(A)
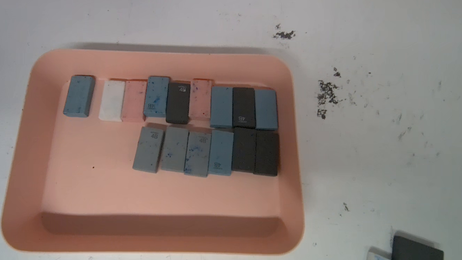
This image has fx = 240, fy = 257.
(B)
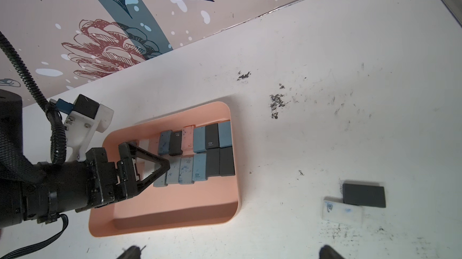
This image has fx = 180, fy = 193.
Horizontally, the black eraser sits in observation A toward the right.
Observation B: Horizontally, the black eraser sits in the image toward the right.
